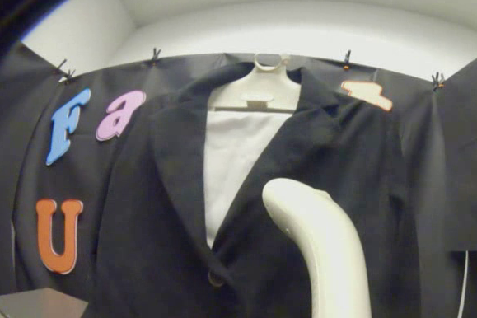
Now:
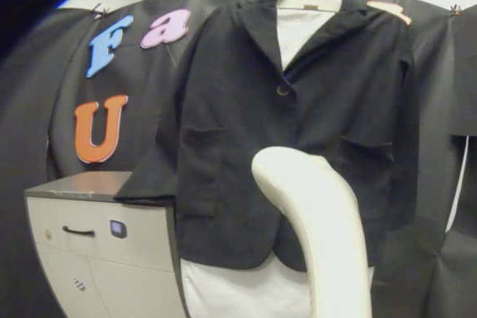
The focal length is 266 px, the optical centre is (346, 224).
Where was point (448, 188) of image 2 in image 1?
[450, 307]
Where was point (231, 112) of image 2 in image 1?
[145, 296]
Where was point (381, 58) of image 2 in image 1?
[358, 191]
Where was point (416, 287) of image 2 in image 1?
out of view
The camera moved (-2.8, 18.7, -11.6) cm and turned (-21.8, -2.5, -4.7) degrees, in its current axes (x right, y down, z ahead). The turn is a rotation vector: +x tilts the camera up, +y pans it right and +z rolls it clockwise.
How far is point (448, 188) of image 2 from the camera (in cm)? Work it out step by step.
Match in image 1: (450, 307)
Lens distortion: too large to triangulate
Estimated depth ≈ 95.5 cm
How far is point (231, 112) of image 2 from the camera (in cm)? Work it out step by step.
Match in image 1: (145, 296)
Lens distortion: too large to triangulate
Estimated depth ≈ 35.5 cm
